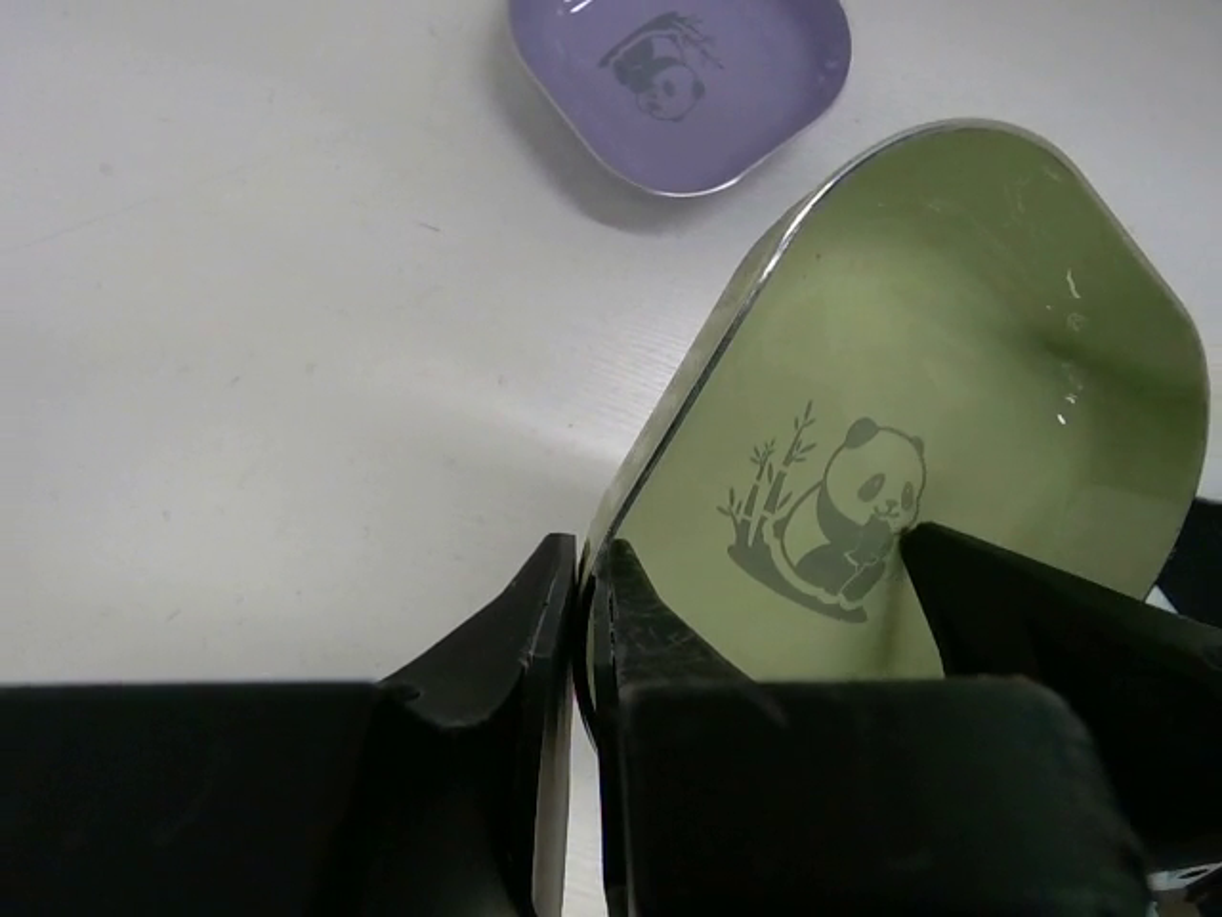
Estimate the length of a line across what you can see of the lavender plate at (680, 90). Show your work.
Actual size ≈ 13.3 cm
Edges: (550, 98), (835, 98)
Size in the image = 835 - 550 = 285 px
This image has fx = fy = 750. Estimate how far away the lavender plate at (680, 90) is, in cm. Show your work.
Depth = focal length * actual size / size in the image = 750 * 13.3 / 285 = 35.0 cm
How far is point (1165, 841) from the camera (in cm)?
12.3
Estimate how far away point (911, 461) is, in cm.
18.1
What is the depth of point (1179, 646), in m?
0.121
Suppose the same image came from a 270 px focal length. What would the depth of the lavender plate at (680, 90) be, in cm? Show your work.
Depth = focal length * actual size / size in the image = 270 * 13.3 / 285 = 12.6 cm
